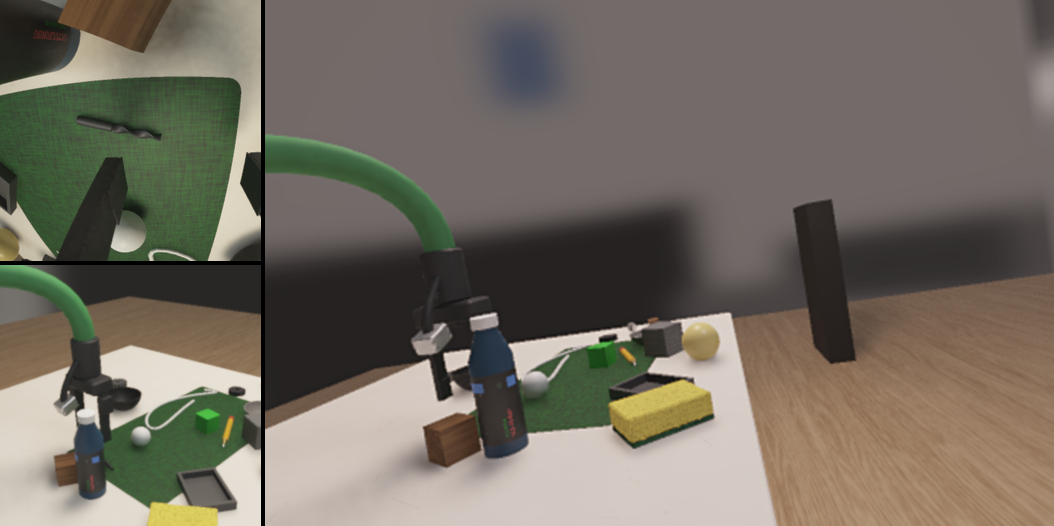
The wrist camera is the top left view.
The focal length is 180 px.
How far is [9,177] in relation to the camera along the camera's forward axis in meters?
0.18

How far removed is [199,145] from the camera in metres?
0.13

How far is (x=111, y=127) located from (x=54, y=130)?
0.06 metres

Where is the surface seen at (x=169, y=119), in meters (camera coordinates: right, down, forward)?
(0.028, -0.008, 0.131)

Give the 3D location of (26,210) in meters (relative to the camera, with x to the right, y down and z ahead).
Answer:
(-0.157, 0.112, 0.220)

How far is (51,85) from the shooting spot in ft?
0.46

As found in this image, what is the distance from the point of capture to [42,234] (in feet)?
0.79

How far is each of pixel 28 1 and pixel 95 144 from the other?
11.6 centimetres

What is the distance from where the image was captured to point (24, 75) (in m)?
0.09

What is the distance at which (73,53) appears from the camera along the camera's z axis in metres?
0.12

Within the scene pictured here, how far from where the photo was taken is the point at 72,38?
0.365 ft

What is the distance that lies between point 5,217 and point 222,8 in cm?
41.0

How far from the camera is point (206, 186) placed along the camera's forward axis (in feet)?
0.48

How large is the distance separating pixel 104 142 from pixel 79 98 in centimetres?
4.2

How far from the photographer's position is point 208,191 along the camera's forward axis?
0.491 feet

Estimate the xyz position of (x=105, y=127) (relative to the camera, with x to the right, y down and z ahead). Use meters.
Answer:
(-0.019, -0.002, 0.135)
